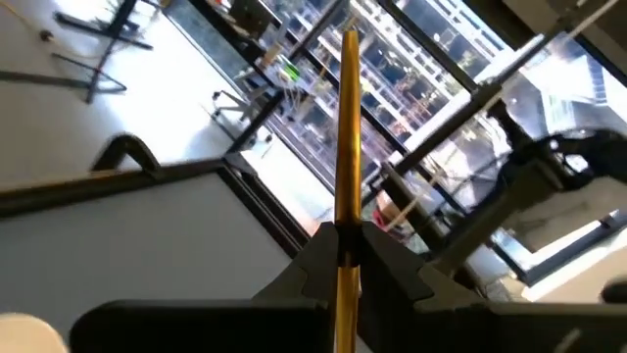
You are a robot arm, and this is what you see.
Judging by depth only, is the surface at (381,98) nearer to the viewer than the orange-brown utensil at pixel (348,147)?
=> Nope.
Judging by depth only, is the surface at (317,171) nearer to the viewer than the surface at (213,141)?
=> Nope.
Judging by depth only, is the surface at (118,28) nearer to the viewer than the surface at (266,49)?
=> Nope.
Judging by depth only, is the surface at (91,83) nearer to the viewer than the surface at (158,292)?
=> Nope.
